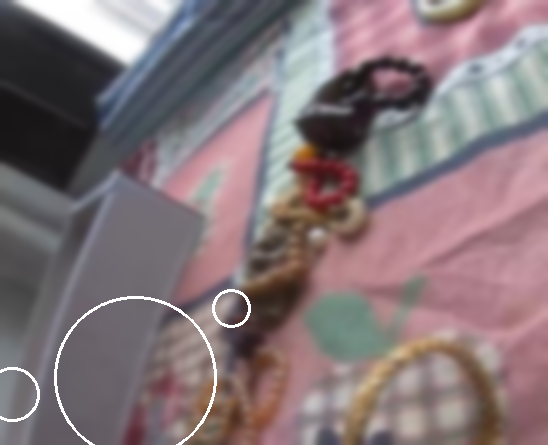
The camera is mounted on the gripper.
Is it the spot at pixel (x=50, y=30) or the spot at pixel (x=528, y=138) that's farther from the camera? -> spot at pixel (x=50, y=30)
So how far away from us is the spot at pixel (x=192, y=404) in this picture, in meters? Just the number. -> 0.285
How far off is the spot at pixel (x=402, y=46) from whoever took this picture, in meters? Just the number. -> 0.316
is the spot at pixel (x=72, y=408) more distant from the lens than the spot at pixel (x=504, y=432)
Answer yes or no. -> Yes.
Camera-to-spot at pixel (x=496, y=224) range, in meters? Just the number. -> 0.169
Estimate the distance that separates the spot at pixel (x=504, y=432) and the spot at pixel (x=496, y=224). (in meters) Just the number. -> 0.089
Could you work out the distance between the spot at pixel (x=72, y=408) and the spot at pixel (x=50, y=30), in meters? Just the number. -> 0.812
